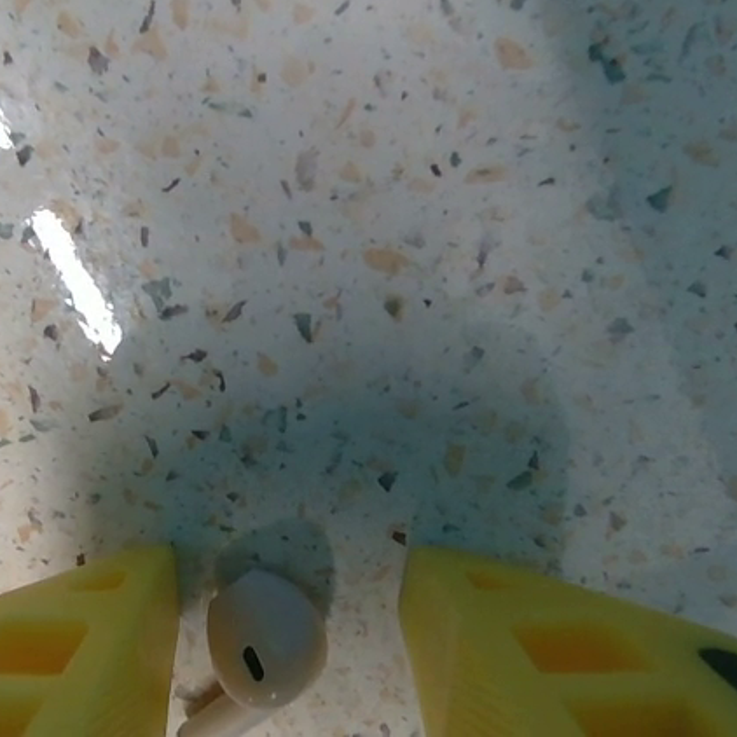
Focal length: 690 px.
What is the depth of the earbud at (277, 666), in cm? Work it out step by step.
Actual size ≈ 1.4 cm
Opposite edges: (210, 651), (316, 676)
Apparent size = √((316 − 210)² + (676 − 651)²) = 109 px
Depth = focal length × actual size ÷ apparent size = 690 × 1.4 ÷ 109 = 8.9 cm
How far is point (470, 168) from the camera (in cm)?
7.6
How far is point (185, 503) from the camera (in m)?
0.090
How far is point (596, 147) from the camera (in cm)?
7.5
